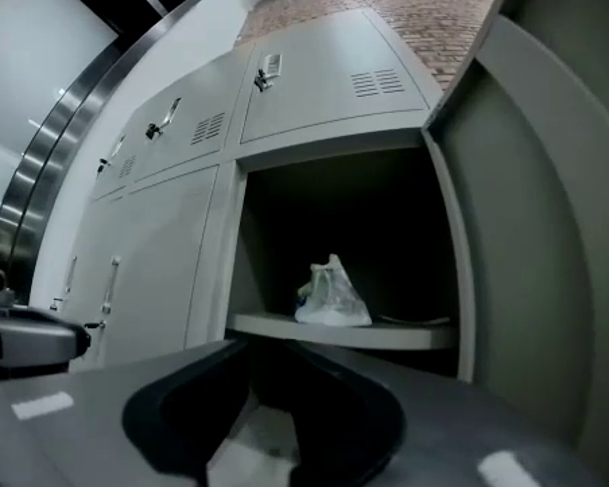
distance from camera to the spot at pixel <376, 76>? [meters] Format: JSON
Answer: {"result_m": 0.243}
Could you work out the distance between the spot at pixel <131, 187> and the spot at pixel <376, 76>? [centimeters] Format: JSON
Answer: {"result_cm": 50.9}
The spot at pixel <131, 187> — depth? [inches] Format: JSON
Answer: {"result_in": 13.4}
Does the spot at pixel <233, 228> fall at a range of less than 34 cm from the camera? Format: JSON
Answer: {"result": true}
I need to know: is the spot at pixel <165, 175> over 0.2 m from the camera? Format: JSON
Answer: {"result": true}
